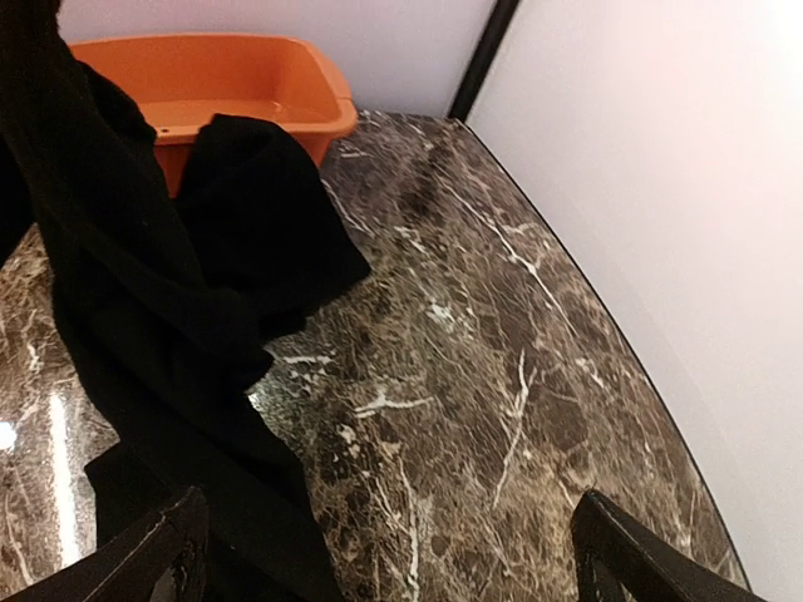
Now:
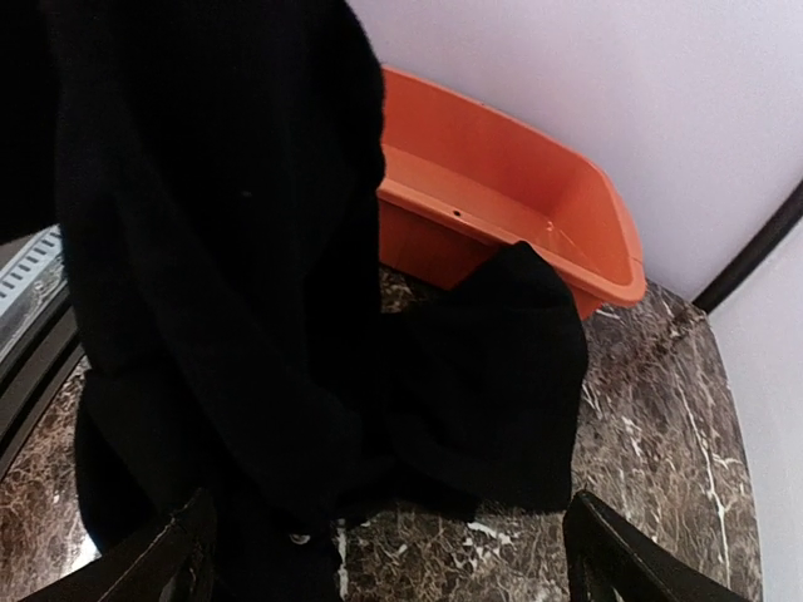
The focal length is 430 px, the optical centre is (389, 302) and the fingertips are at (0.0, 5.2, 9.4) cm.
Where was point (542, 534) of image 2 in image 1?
[356, 343]
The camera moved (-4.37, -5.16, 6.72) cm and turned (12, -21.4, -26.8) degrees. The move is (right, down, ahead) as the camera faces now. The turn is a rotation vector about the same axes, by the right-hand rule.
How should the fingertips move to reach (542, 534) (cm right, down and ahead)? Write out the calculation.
Match in image 1: (356, 343)
Lens distortion: too large to triangulate
Depth by eye ≈ 27.7 cm
Right of the camera ≈ 11.5 cm
Down from the camera ≈ 17.5 cm
From the fingertips = (right, down, depth) − fingertips = (11.5, 17.5, 27.7) − (0.0, 5.2, 9.4) = (11.5, 12.3, 18.3) cm
Between the fingers? no
